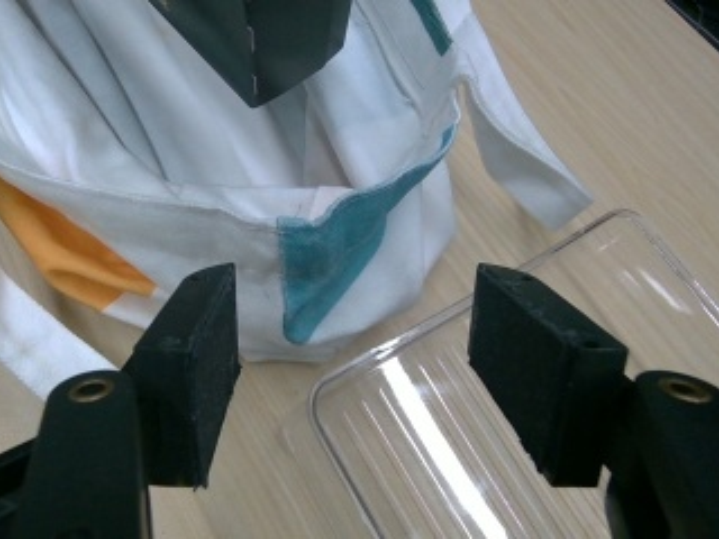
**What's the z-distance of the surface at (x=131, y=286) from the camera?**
17.8 centimeters.

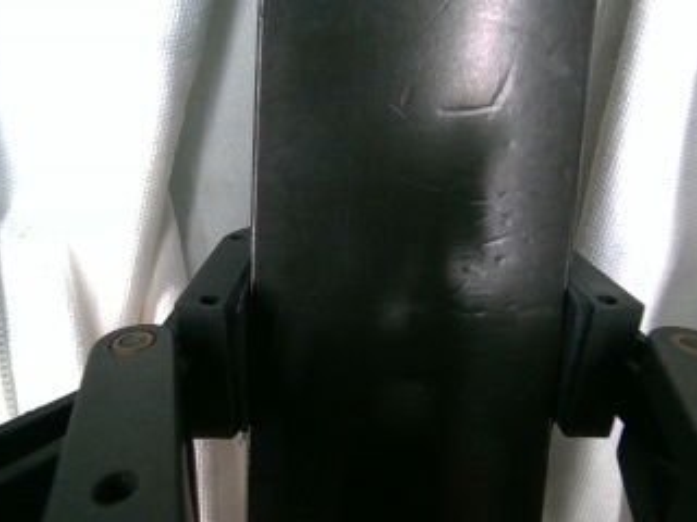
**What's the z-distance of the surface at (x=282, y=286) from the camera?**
7.7 centimeters.

